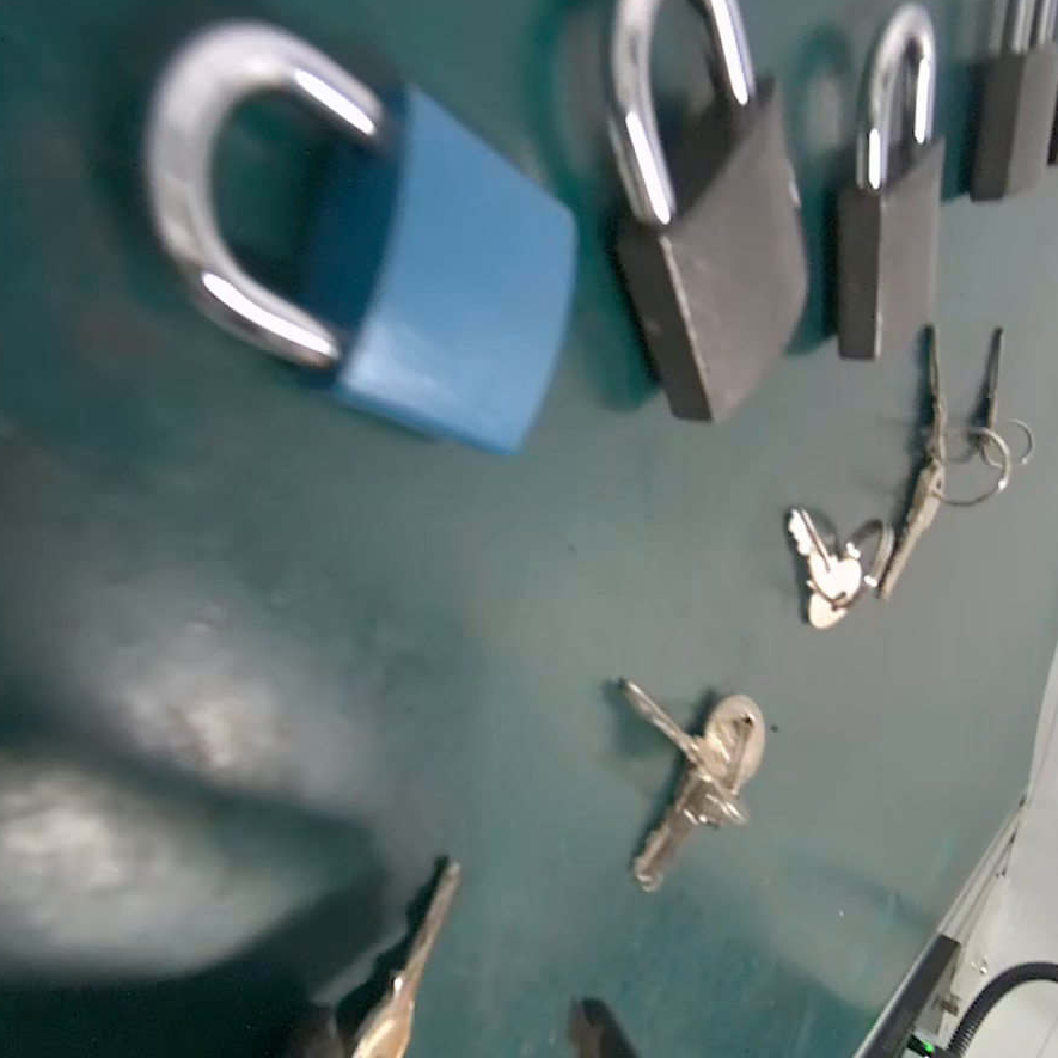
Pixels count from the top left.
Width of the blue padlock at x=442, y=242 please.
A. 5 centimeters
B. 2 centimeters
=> B.
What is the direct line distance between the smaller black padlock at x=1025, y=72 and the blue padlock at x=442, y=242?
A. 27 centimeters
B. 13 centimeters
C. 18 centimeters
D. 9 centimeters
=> C.
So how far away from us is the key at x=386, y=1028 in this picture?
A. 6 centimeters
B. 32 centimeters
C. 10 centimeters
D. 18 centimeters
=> C.
